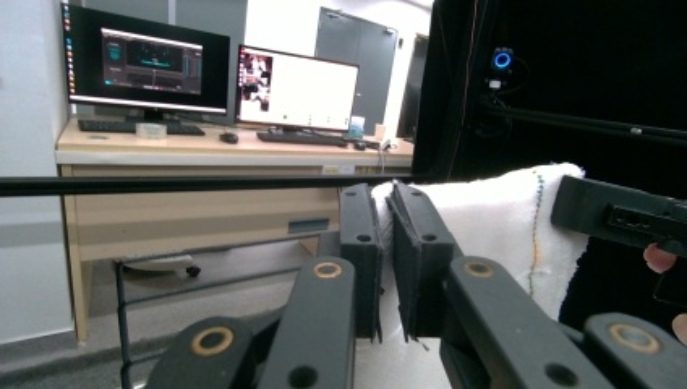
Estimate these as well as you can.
Operator: the depth at the wooden desk at pixel column 203, row 159?
Robot: Approximately 1.28 meters.
Operator: Find the distance between the point at column 532, row 138 and the camera.
Robot: Approximately 1.38 meters.
Operator: how far away is the keyboard at pixel column 106, row 125 from the camera in this shot
Robot: 1.28 meters.
Operator: Given the point at column 318, row 93 and the point at column 520, row 320, return the one closer to the camera.
Robot: The point at column 520, row 320.
Operator: Can you estimate how far the wooden desk at pixel column 203, row 159 is from the point at column 639, row 183?
Robot: Approximately 1.45 meters.
Operator: Which is farther out, the point at column 320, row 33 or the point at column 567, row 243?
Robot: The farther one is the point at column 320, row 33.
Operator: If I'm looking through this camera, how far away is the point at column 571, row 26?
Robot: Approximately 1.23 meters.
